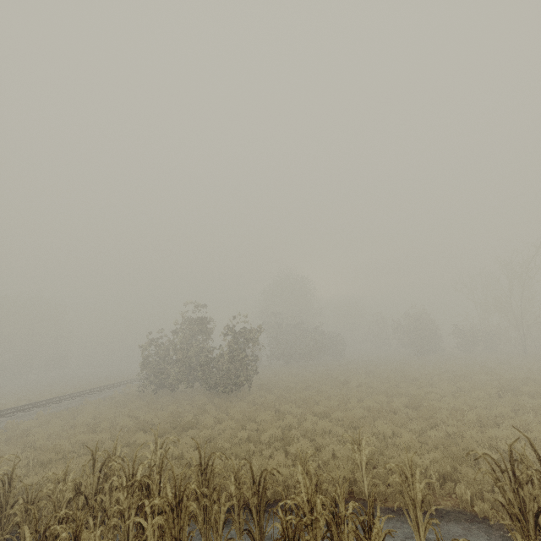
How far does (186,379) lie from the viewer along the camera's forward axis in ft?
65.2

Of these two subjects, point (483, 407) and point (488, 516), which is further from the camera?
point (483, 407)

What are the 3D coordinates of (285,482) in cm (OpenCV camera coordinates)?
(38, 540, 690)

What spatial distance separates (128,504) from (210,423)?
25.3ft

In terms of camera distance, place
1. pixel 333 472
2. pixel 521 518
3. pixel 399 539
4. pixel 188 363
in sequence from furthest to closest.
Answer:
1. pixel 188 363
2. pixel 333 472
3. pixel 399 539
4. pixel 521 518

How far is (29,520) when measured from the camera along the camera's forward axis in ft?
17.6

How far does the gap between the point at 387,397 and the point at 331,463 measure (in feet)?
31.2

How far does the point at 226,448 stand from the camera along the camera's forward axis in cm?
953

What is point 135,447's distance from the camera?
9.80m

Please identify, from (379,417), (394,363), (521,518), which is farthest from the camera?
(394,363)

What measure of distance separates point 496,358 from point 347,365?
13829mm

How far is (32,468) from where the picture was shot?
9.23 m

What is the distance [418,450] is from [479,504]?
2008 millimetres

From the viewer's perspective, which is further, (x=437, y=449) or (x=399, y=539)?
(x=437, y=449)

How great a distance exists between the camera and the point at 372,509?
4.35m

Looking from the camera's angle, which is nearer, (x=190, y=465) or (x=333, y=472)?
(x=333, y=472)

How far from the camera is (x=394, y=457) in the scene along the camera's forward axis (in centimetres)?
780

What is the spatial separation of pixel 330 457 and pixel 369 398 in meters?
8.14

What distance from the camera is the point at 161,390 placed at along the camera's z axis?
73.0 ft

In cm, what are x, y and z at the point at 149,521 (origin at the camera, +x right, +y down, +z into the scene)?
(-201, 417, 449)

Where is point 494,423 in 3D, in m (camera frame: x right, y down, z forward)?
(8.16, 5.55, 9.84)

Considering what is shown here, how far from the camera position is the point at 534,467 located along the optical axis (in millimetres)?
4258
